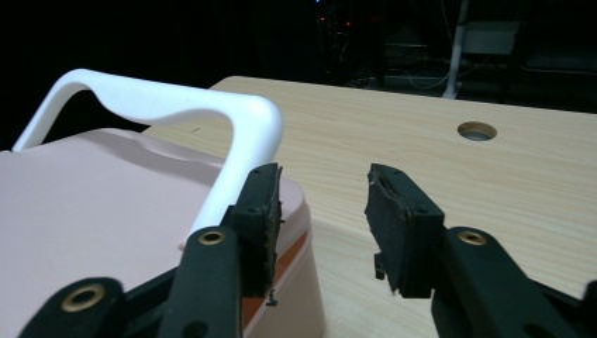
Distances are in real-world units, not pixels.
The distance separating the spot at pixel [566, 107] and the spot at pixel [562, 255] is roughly 161 centimetres.
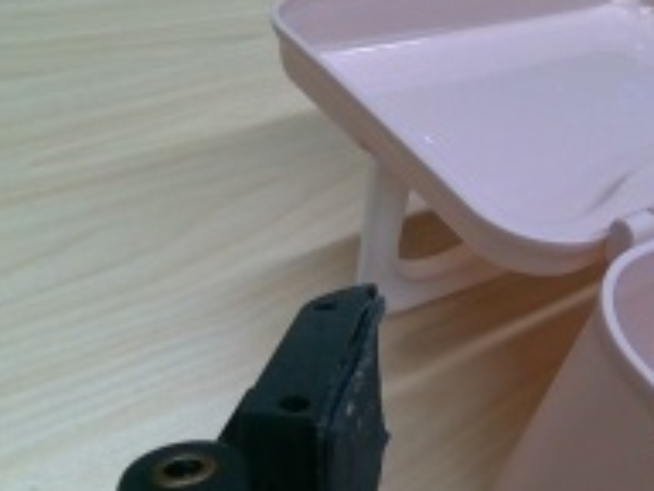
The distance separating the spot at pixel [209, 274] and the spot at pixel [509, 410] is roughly 14 centimetres.
